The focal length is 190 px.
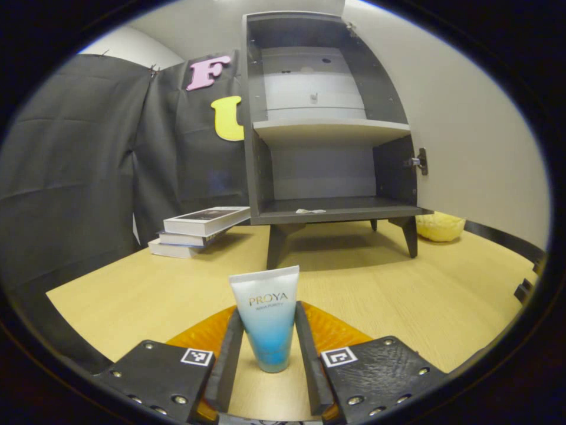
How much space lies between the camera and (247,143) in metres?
0.335

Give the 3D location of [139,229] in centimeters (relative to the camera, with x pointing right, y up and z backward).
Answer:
(-81.8, -11.1, -84.9)

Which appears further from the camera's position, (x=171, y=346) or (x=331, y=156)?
(x=331, y=156)

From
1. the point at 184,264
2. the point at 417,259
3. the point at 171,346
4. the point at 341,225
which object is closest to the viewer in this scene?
the point at 171,346

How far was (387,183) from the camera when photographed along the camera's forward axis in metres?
0.498

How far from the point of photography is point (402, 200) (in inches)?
16.04

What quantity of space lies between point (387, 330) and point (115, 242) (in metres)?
1.110

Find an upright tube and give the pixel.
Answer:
(266, 319)

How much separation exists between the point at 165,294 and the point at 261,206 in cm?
29.4

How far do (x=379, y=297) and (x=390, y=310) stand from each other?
0.138 ft

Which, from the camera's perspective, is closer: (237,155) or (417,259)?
(417,259)

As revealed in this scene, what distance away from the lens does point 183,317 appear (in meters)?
0.228

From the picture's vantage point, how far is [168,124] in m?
0.801

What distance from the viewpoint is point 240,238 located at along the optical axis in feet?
2.214

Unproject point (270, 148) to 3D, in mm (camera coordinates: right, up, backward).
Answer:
(-36, 221, -543)

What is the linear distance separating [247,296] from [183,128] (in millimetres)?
1030

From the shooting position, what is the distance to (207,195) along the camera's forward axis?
0.857 m

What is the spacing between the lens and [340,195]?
0.601 meters

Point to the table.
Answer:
[140, 301]
